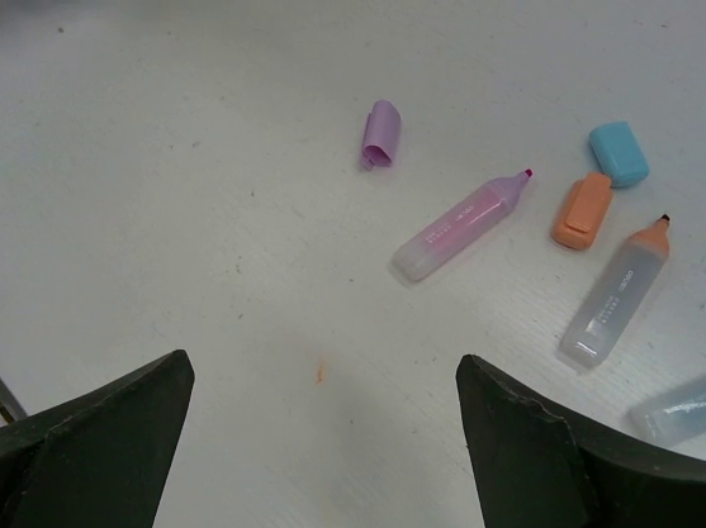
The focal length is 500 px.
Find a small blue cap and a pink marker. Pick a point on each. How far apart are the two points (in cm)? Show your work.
Small blue cap: pixel (615, 146), depth ≈ 29.7 cm
Pink marker: pixel (493, 201), depth ≈ 29.9 cm
Offset across the image ≈ 8.1 cm
Depth offset = 29.9 − 29.7 = 0.2 cm
Straight-line distance = √(offset across the image² + depth offset²) = √(8.1² + 0.2²) = 8.1 cm
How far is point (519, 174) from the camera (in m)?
0.310
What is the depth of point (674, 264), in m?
0.283
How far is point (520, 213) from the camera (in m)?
0.308
